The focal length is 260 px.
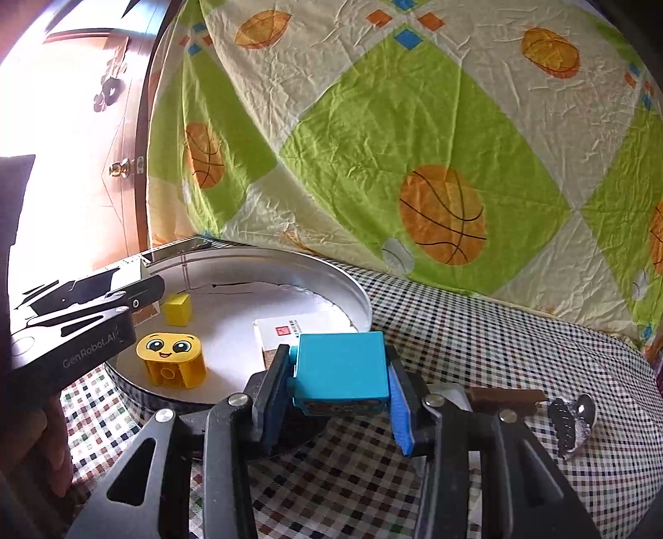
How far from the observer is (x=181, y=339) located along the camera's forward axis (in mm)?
188

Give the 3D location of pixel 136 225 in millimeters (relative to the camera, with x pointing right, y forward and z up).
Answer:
(-616, 601, 186)

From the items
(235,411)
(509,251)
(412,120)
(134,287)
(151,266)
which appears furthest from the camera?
(509,251)

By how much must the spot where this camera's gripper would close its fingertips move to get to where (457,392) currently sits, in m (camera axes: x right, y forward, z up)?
(0.104, 0.057, -0.055)

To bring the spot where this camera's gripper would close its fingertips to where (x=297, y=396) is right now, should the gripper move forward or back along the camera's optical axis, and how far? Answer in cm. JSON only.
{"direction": "back", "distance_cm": 3.7}

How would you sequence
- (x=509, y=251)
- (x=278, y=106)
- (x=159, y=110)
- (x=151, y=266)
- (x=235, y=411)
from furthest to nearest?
1. (x=159, y=110)
2. (x=278, y=106)
3. (x=509, y=251)
4. (x=151, y=266)
5. (x=235, y=411)

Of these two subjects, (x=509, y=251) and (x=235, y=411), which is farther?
(x=509, y=251)

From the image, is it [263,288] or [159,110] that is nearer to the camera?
[263,288]

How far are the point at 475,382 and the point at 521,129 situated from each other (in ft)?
1.233

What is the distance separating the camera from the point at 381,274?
1.539ft

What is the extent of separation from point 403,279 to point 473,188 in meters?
0.208

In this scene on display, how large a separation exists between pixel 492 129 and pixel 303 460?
0.467 m

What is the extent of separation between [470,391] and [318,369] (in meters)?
0.165

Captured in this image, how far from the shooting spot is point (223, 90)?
0.403 m

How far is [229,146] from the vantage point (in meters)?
0.450

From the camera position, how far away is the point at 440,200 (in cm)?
36.0

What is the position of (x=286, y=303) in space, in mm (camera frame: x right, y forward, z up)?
(-62, 327, -23)

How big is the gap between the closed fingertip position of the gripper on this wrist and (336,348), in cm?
2.6

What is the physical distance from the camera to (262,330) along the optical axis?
20.0cm

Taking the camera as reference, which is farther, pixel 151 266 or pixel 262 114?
pixel 262 114

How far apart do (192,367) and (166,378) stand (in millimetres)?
29

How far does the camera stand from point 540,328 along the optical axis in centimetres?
33.2

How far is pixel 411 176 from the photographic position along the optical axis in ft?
1.185

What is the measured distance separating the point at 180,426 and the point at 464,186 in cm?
42.1

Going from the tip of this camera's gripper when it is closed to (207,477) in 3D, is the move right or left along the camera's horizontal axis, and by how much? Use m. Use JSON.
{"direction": "left", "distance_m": 0.030}

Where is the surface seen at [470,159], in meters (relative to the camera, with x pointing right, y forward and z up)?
(0.207, 0.314, 0.192)

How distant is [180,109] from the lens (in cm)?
44.1
